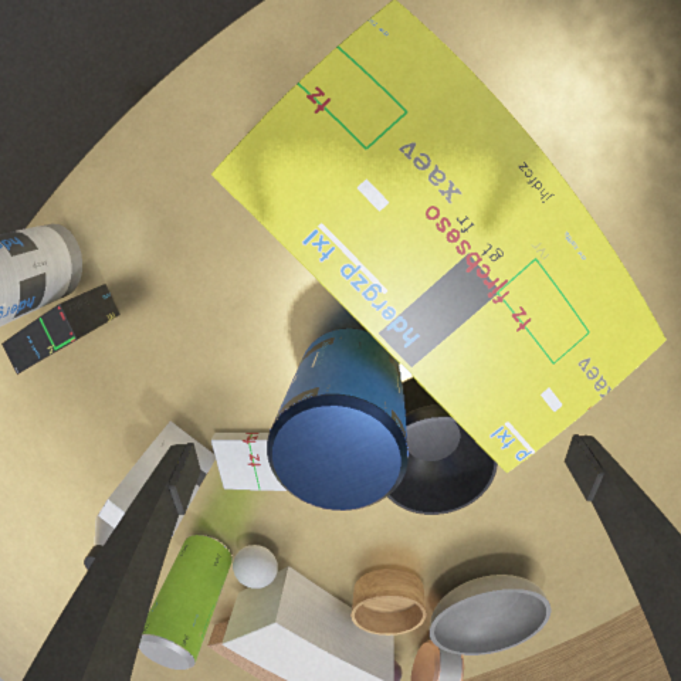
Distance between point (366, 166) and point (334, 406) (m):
0.11
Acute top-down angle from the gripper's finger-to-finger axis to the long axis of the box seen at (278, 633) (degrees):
47
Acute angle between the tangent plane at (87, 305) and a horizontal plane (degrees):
90
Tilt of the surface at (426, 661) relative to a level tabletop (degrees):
90
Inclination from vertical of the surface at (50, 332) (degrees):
90
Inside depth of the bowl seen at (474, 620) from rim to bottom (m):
0.04
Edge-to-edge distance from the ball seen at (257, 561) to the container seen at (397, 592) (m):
0.08
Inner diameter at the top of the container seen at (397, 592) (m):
0.07
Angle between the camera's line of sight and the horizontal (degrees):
70
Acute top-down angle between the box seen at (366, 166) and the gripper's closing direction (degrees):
46
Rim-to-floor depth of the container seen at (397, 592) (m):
0.03
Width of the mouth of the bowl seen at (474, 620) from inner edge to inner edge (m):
0.12
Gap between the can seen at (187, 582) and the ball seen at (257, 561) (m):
0.01
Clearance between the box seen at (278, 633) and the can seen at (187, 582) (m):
0.04
